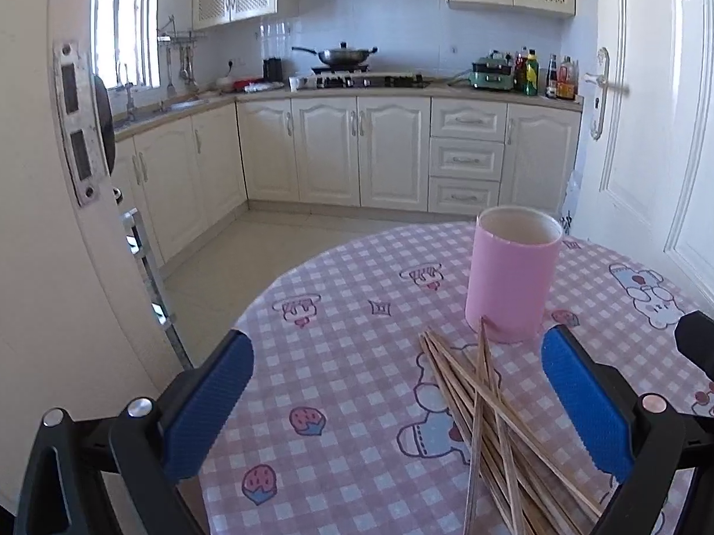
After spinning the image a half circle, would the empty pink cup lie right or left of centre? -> left
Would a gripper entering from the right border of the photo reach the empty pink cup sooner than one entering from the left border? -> yes
